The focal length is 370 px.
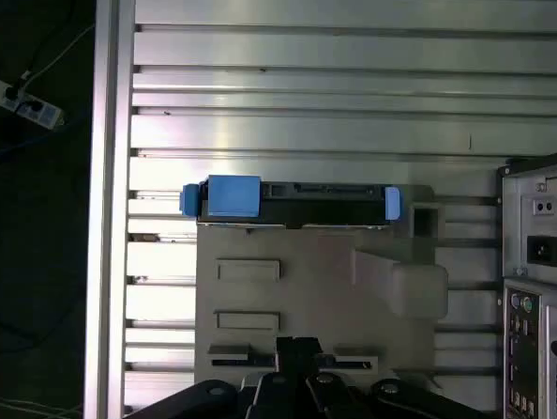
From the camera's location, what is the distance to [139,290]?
0.340m

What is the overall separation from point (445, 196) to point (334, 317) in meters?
0.152

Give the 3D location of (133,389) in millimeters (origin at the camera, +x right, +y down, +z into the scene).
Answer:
(-133, 165, 336)

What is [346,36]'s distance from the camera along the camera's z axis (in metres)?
0.354

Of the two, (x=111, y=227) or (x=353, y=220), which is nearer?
(x=353, y=220)

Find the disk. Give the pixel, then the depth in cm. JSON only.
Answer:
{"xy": [324, 193], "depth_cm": 19.2}

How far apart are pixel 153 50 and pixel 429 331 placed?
1.199 ft

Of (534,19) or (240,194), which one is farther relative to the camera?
(534,19)

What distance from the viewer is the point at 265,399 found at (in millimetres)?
98

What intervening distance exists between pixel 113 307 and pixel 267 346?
14.6 centimetres

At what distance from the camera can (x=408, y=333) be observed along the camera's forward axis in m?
0.335

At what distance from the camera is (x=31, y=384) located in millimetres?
1138

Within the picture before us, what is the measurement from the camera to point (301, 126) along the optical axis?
350 millimetres

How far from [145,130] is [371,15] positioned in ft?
0.788

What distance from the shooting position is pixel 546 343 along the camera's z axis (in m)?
0.291

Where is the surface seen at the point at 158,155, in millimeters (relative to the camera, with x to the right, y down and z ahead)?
(-113, -51, 349)

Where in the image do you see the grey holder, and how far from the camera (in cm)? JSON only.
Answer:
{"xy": [301, 282], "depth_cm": 33.4}

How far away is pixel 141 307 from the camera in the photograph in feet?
1.114

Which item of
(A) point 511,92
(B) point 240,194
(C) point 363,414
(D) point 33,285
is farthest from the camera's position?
(D) point 33,285
